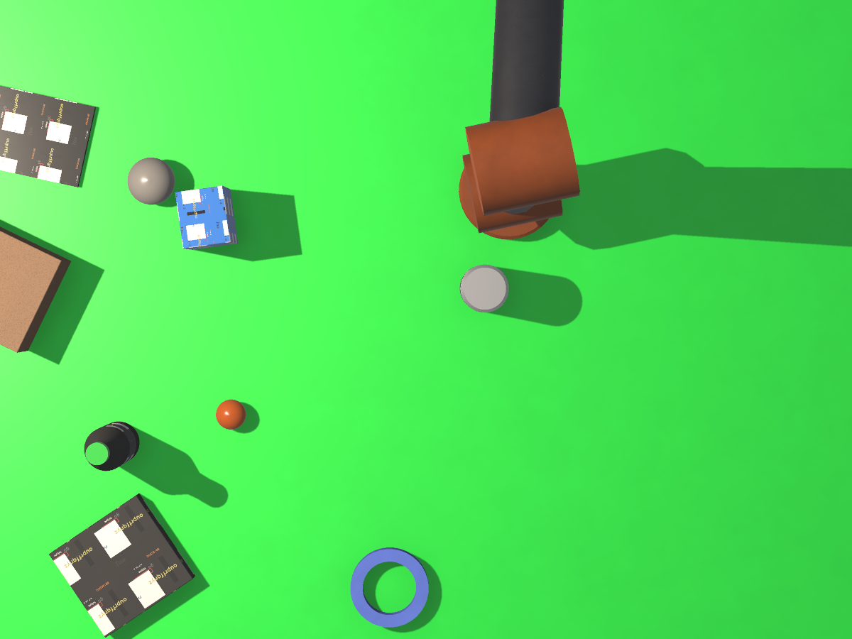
Work out how far the ball at pixel column 231, row 414 is from the camera's viewpoint. (Unit: centimeters) Answer in a sentence.
Answer: Seen from the camera, the ball at pixel column 231, row 414 lies at a depth of 345 centimeters.
is the can at pixel column 484, row 288 further away than 190 centimeters from cam
Reply YES or NO.
Answer: YES.
how far away is the point at column 82, row 104 from the point at column 594, row 553
(Unit: centimeters) Answer in a sentence.
Answer: The point at column 594, row 553 and the point at column 82, row 104 sit about 97 centimeters from each other.
